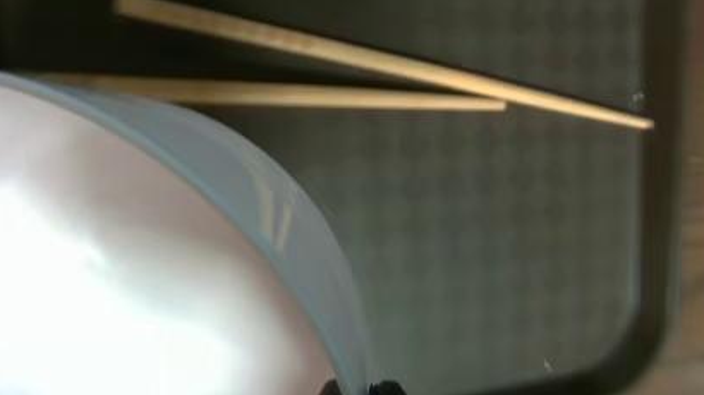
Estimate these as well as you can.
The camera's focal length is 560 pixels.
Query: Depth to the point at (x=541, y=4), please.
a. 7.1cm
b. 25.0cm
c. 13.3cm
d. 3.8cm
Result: b
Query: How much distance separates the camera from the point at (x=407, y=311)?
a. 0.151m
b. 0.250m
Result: b
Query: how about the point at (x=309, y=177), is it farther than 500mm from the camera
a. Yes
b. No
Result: b
